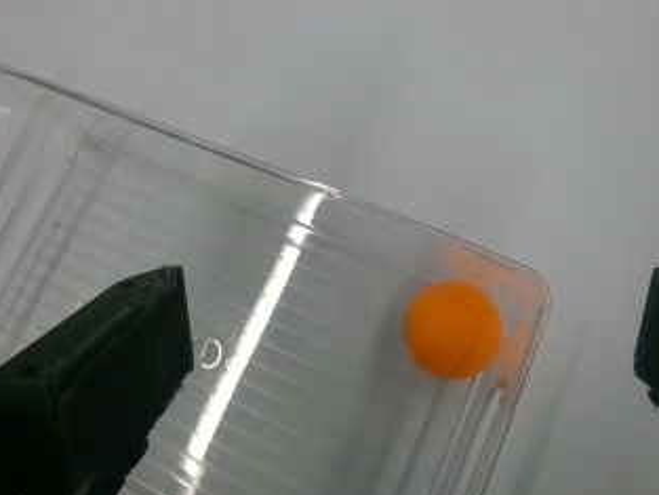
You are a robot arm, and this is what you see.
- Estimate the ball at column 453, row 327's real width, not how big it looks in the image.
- 1.5 in
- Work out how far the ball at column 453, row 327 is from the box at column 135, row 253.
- 6.9 in
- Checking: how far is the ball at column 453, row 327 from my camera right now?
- 6.9 in
